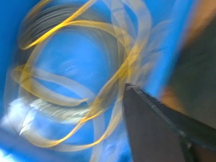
I want to know how far pixel (x=33, y=114) is from the camera.
1. 31.0 cm 2. 89.2 cm 3. 52.6 cm
1. 31.0 cm
Depth to pixel (x=133, y=117), please.
1. 28.6 cm 2. 13.4 cm
2. 13.4 cm
Please report how much more distance separates the camera from pixel (x=100, y=147) than from pixel (x=145, y=100).
1. 29.3 cm 2. 19.2 cm
2. 19.2 cm
